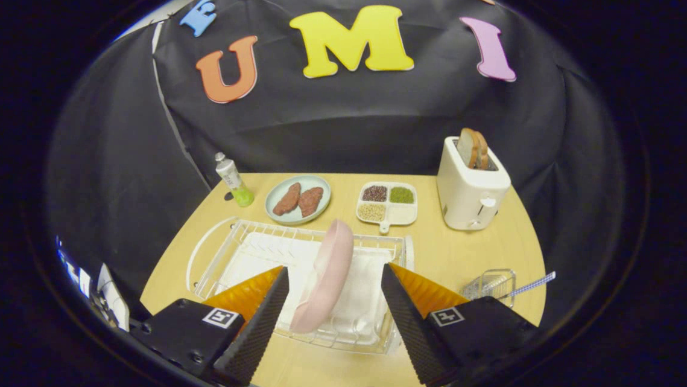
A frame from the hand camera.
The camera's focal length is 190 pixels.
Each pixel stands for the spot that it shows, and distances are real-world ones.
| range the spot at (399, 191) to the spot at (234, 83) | 28.9 in. |
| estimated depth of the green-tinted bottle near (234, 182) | 20.7 in. |
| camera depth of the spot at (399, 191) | 22.1 in. |
